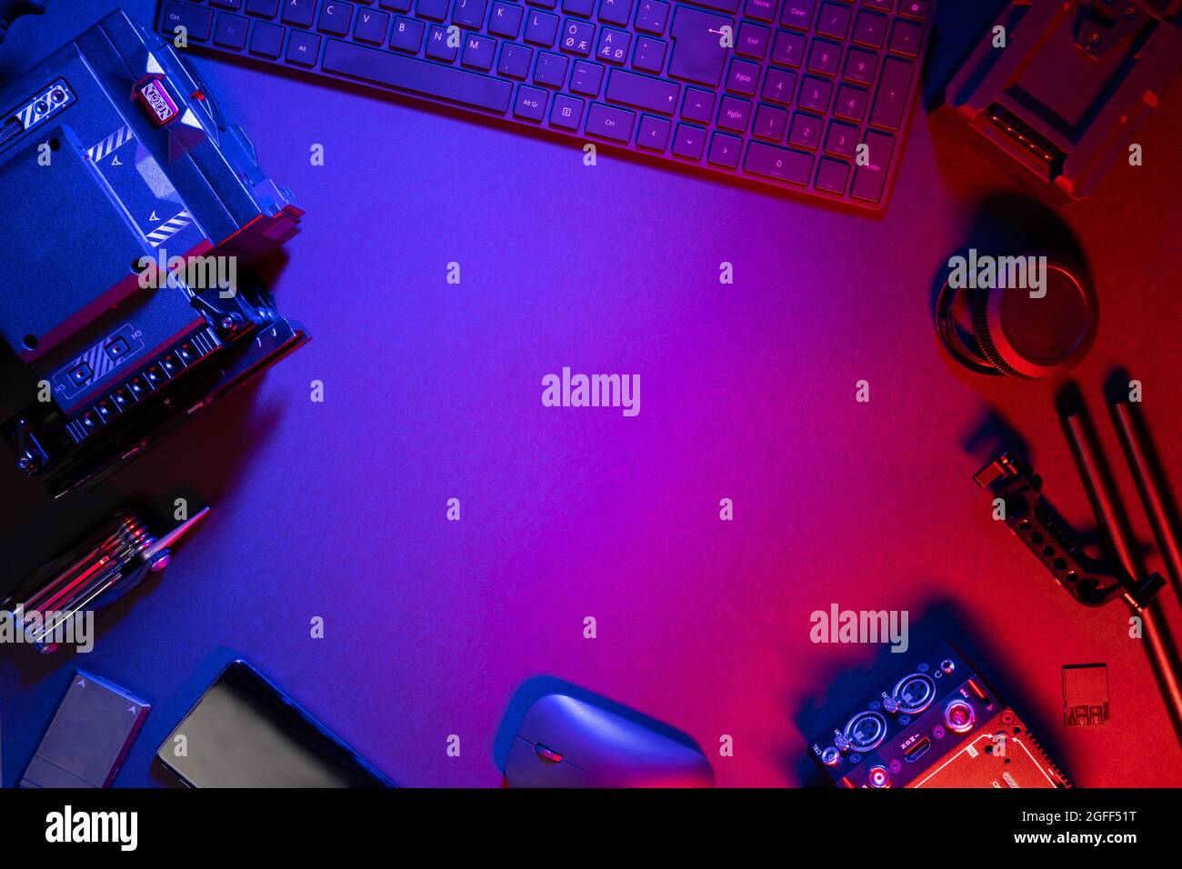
Before I do anything, I need to know how wide the black rectangular battery at (86, 735) is. I need it in cm.
Answer: 4.3 centimeters
Longest visible extent of the computer mouse at (597, 751)? I need it in cm.
Answer: 10.0 centimeters
Find the distance between the keyboard key at (417, 74) and the camera. I need it in cm.
Answer: 58.1 centimeters
How much distance separates the camera from the smartphone at (260, 742)? I need it in cm.
Answer: 58.1 centimeters
